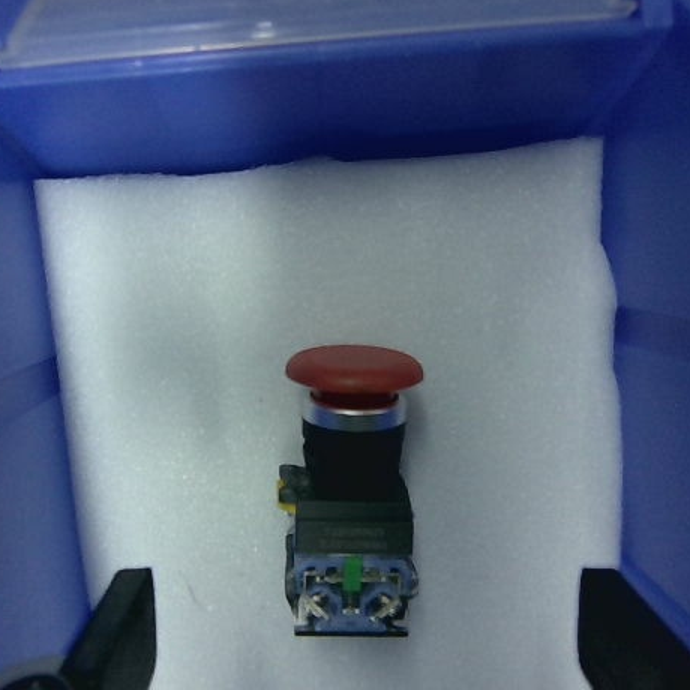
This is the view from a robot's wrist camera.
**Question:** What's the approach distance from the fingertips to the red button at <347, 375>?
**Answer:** 2.8 cm

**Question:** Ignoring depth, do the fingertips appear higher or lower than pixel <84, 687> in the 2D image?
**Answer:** higher

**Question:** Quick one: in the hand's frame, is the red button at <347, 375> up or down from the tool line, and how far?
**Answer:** up by 4.3 cm

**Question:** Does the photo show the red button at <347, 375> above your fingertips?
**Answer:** yes

